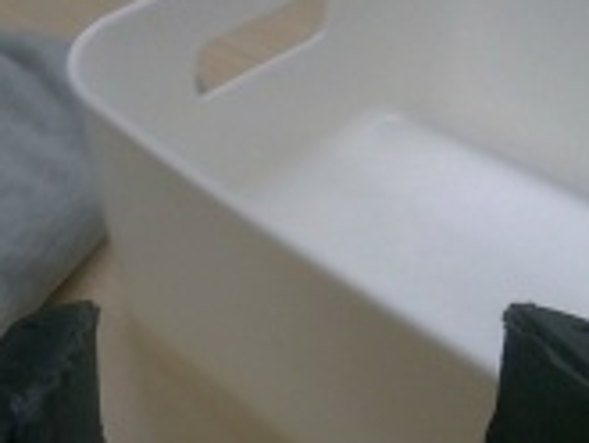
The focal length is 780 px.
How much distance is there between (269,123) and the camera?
31.1cm

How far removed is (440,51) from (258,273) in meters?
0.20

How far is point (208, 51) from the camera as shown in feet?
1.38

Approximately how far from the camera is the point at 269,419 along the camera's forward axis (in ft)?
0.76

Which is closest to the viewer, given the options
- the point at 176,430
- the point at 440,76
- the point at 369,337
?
the point at 369,337

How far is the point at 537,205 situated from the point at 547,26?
70mm

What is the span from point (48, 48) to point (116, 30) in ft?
0.44

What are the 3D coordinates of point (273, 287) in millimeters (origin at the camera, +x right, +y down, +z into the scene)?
(-5, 16, 186)

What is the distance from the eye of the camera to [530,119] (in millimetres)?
338

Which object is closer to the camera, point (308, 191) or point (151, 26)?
point (151, 26)

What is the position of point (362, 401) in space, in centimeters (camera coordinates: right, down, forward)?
(1.6, 4.4, 18.7)

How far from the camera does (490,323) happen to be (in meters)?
0.28

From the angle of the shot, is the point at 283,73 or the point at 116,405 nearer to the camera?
the point at 116,405

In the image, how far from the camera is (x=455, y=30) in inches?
13.53

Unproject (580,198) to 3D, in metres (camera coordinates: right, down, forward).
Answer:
(0.116, -0.008, 0.332)

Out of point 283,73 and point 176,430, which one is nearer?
point 176,430

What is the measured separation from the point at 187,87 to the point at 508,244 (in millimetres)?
138

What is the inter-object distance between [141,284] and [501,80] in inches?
7.24

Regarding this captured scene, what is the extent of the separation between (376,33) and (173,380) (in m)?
0.17

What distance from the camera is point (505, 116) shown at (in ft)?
1.13

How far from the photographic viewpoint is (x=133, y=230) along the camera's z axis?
0.728 ft

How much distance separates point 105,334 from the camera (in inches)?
10.24

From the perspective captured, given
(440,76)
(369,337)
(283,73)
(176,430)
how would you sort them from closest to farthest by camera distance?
(369,337)
(176,430)
(283,73)
(440,76)
